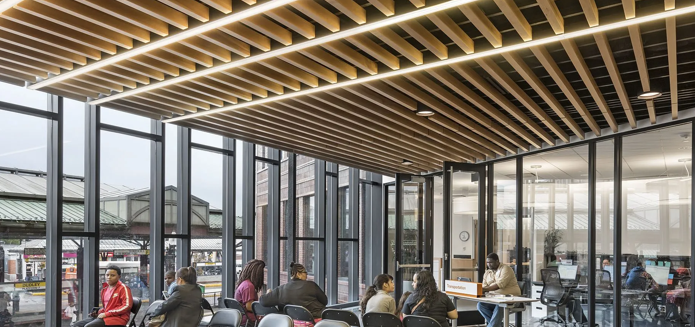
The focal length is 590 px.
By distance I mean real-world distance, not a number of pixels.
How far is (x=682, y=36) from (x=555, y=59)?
1.06 m

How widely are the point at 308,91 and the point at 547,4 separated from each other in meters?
2.59

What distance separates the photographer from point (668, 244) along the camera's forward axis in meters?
7.45

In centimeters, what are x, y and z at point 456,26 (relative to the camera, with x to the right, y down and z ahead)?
(75, -94, 405)

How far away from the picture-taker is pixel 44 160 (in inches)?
295

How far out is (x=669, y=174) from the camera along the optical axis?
752 centimetres

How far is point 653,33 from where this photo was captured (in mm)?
4649

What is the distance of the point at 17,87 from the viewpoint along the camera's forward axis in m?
7.25

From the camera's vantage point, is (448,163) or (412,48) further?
(448,163)

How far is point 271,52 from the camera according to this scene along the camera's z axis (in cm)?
445

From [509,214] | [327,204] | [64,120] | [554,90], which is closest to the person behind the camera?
[554,90]

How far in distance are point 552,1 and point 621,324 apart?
19.6 feet

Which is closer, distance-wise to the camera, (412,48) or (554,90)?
(412,48)

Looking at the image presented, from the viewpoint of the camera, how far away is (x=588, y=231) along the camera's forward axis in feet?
28.1

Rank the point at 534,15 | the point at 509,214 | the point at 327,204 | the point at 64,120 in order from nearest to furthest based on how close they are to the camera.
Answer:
the point at 534,15 < the point at 64,120 < the point at 509,214 < the point at 327,204

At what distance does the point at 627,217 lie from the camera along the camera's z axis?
8.04 metres

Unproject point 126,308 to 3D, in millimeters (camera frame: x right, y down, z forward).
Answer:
(-2659, 1747, 7127)

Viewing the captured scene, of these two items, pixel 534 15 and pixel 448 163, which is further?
pixel 448 163

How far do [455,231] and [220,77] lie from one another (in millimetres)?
6622

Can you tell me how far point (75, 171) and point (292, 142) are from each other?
2896 millimetres

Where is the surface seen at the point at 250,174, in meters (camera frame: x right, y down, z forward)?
(-1.78, 0.20, 10.93)

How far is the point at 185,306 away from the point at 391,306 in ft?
7.53

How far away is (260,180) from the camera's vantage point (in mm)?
11153
